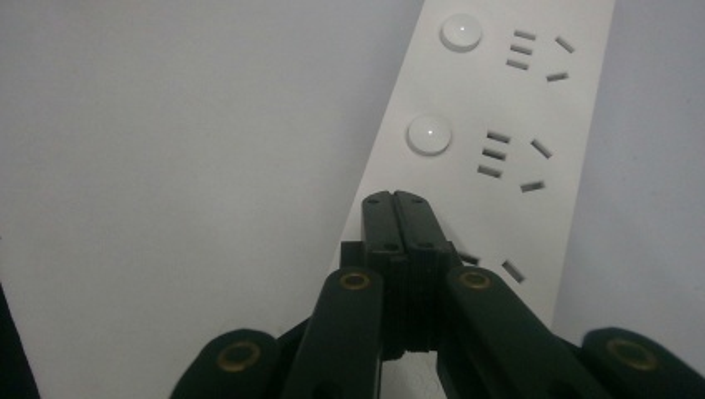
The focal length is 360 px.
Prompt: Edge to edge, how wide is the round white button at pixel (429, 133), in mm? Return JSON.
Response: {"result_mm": 14}

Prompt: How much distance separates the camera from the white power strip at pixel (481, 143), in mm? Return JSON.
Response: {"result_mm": 119}

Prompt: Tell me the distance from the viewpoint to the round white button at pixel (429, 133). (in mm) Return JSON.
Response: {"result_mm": 119}

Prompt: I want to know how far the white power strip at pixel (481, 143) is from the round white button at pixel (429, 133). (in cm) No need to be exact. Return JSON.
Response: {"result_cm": 2}

